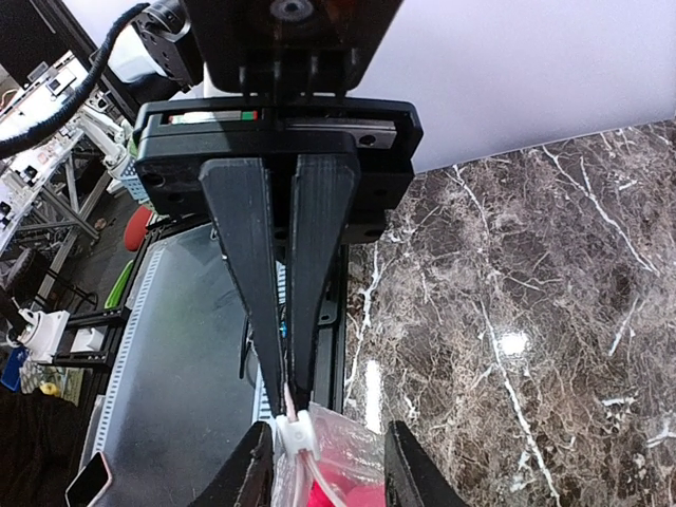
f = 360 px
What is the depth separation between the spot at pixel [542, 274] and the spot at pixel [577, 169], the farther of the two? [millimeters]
61
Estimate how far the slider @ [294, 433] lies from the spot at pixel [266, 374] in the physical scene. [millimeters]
19
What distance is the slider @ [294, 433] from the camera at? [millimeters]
91
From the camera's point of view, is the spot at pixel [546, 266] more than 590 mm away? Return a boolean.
false
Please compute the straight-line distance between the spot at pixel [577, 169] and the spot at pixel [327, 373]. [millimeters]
480
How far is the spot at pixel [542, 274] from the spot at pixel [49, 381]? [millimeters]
1457
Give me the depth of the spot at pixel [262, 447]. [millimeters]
79
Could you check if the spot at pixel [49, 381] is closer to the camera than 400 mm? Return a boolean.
false
